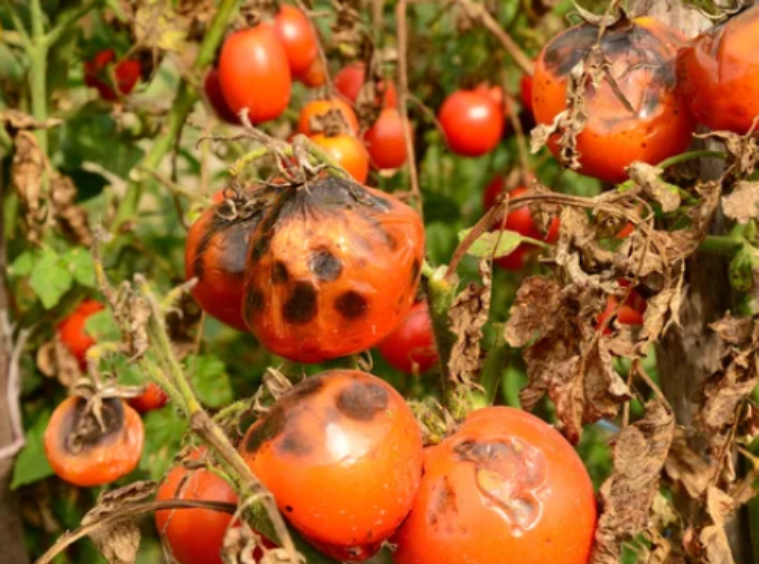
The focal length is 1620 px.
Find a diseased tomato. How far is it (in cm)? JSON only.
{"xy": [332, 270], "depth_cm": 55.9}
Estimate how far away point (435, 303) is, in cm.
59.7
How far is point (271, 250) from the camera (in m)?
0.559
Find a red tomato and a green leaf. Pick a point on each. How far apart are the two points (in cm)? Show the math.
Red tomato: pixel (607, 108), depth ≈ 64.6 cm
Green leaf: pixel (33, 455), depth ≈ 90.7 cm
Difference across the image ≈ 33.1 cm
Depth difference = 90.7 - 64.6 = 26.1 cm
Total distance = √(difference across the image² + depth difference²) = √(33.1² + 26.1²) = 42.2 cm
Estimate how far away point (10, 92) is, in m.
1.001
